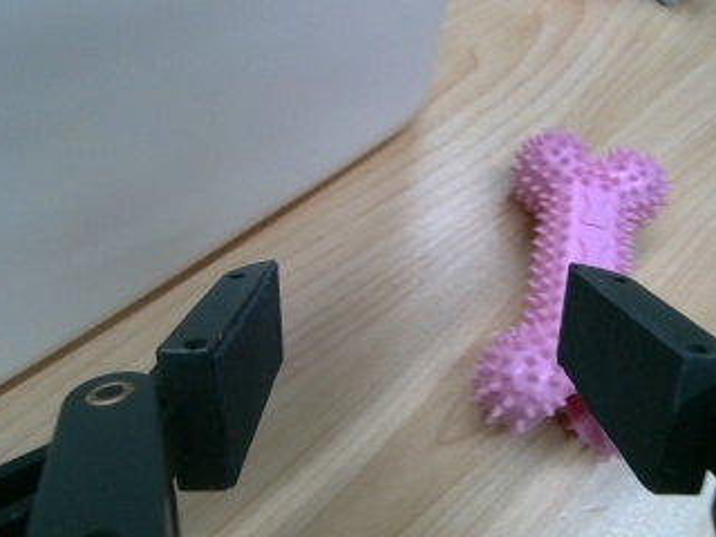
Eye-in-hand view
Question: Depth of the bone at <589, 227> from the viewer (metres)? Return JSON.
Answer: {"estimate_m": 0.162}

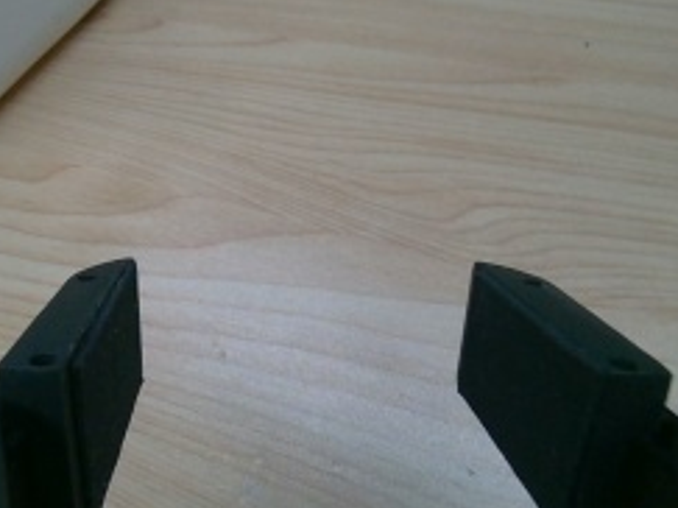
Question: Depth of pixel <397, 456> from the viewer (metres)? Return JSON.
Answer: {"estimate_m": 0.157}

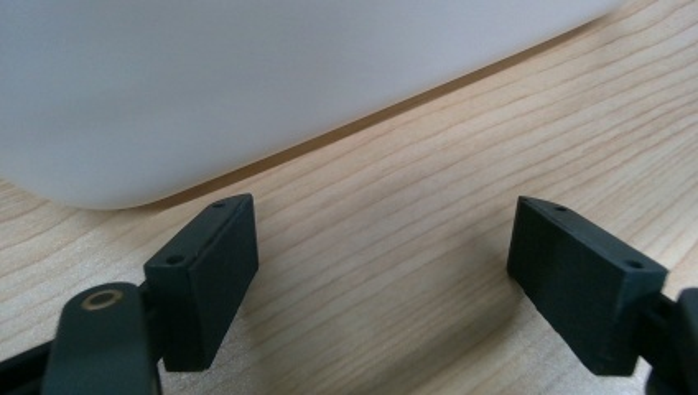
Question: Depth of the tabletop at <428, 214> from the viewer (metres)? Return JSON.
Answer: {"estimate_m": 0.114}

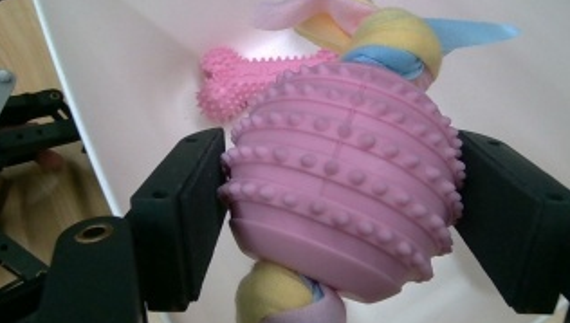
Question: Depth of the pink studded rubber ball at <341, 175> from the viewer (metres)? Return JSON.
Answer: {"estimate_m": 0.067}

